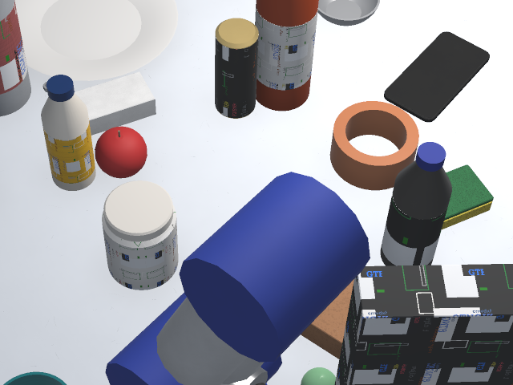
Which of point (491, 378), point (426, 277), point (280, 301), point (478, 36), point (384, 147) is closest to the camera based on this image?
point (280, 301)

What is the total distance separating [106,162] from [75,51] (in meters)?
0.23

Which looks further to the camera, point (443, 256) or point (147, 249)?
point (443, 256)

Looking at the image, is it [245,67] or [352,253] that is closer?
[352,253]

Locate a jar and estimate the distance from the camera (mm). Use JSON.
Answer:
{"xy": [140, 235], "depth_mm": 1164}

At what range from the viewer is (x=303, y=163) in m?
1.37

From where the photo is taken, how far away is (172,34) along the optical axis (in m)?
1.48

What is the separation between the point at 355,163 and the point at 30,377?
1.561 ft

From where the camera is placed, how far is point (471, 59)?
1483 millimetres

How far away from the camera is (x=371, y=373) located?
39.24 inches

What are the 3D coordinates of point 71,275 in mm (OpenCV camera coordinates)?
(-213, 96, 1258)

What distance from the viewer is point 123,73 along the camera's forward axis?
143.4 centimetres

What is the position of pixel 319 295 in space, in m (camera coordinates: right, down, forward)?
(0.047, 0.077, 0.813)

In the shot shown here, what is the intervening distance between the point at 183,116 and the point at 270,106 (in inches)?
4.51

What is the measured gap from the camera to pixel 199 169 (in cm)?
136.1

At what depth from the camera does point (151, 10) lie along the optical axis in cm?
152.0

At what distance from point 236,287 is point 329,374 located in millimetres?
395

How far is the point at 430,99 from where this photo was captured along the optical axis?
4.712 ft
